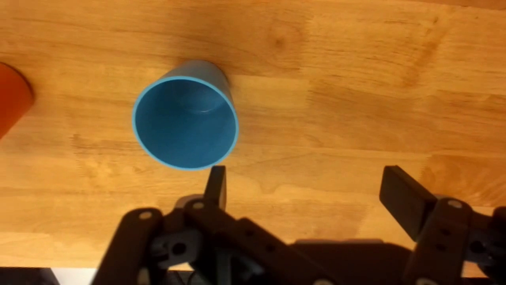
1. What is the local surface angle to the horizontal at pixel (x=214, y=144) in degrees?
86
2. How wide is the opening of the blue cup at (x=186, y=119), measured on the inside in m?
0.070
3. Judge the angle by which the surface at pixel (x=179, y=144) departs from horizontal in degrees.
88
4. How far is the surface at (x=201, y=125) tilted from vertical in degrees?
4
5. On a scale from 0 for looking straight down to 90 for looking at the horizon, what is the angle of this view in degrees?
31
